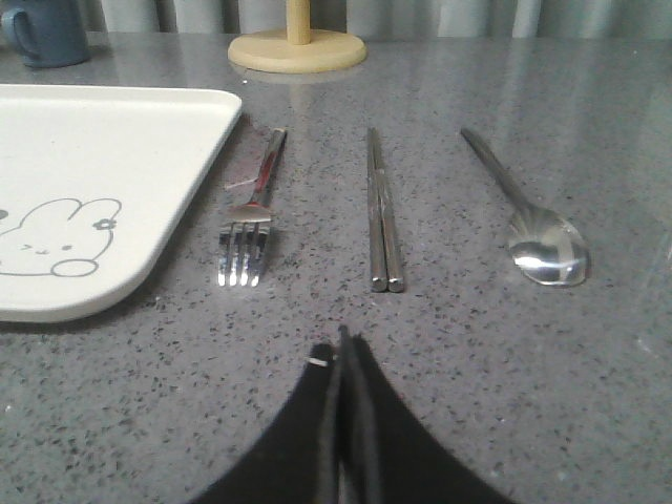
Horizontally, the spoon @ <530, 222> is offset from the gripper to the right.
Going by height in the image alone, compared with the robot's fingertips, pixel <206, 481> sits lower.
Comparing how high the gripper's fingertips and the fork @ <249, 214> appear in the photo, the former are lower.
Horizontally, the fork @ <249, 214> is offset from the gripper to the left.
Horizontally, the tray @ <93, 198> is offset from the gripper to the left.
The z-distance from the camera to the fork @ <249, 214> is 251 millimetres.
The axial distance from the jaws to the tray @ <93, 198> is 182 millimetres.
